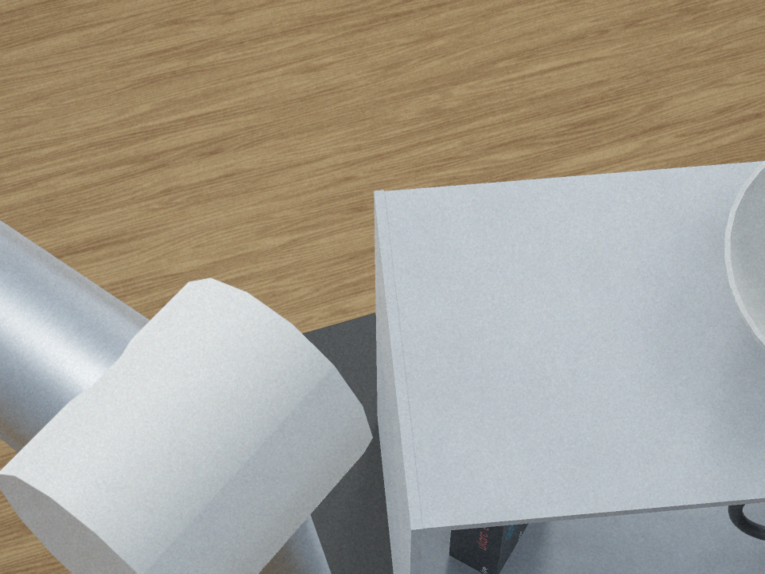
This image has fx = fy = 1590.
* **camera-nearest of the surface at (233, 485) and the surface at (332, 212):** surface at (233, 485)
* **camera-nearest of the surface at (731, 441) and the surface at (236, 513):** surface at (236, 513)
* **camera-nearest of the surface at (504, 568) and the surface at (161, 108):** surface at (504, 568)
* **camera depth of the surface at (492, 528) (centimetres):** 104.7
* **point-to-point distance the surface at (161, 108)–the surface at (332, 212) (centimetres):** 31.1
